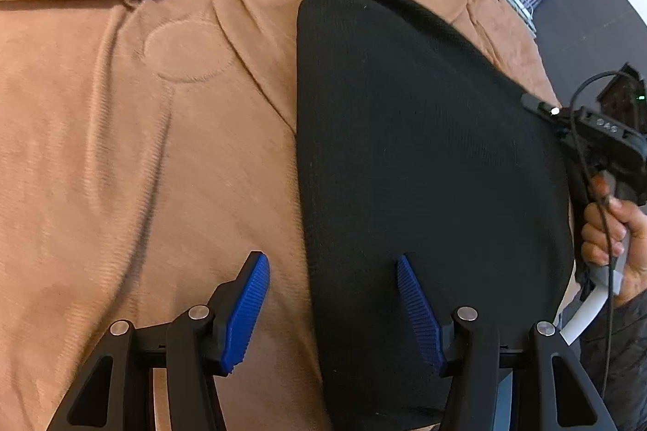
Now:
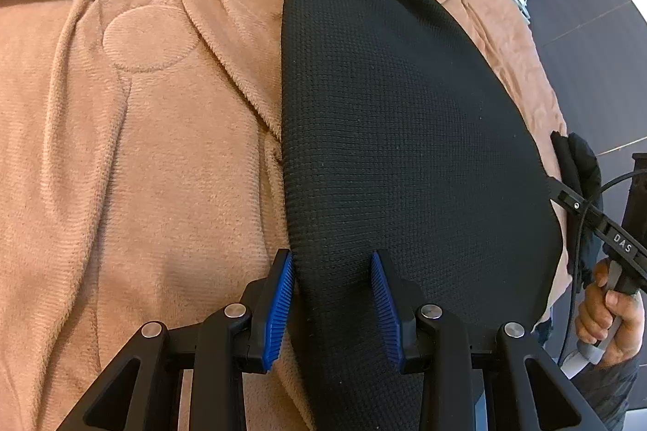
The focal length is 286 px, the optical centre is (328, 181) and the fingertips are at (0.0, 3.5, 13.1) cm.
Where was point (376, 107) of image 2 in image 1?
[394, 122]
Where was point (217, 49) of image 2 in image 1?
[252, 65]
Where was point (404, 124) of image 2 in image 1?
[418, 136]
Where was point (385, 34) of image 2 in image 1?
[402, 54]
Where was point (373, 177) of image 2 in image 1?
[392, 183]
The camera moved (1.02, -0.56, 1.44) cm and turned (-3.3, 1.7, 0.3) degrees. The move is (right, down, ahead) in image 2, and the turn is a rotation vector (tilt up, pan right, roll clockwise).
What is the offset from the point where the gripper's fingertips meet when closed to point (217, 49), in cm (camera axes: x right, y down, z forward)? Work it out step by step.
Match in image 1: (252, 65)
Lens distortion: too large to triangulate
Estimated depth ≈ 12.4 cm
Right of the camera ≈ -5.5 cm
Down from the camera ≈ -6.6 cm
From the fingertips = (right, down, depth) - fingertips = (-5.5, -6.6, 12.4) - (0.0, 3.5, 13.1) = (-5.5, -10.1, -0.7) cm
Would the fingertips close on that exact spot? no
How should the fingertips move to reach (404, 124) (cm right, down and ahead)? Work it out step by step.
Match in image 1: (418, 136)
Lens distortion: small
Corrected for the turn = (418, 136) rotated by (3.3, -1.7, -0.3) degrees = (409, 119)
Parallax in x = 409 - 404 = 5 px, too small to triangulate
Estimated depth ≈ 15.1 cm
Right of the camera ≈ 4.2 cm
Down from the camera ≈ -3.1 cm
From the fingertips = (right, down, depth) - fingertips = (4.2, -3.1, 15.1) - (0.0, 3.5, 13.1) = (4.2, -6.6, 2.0) cm
Would the fingertips close on that exact spot? no
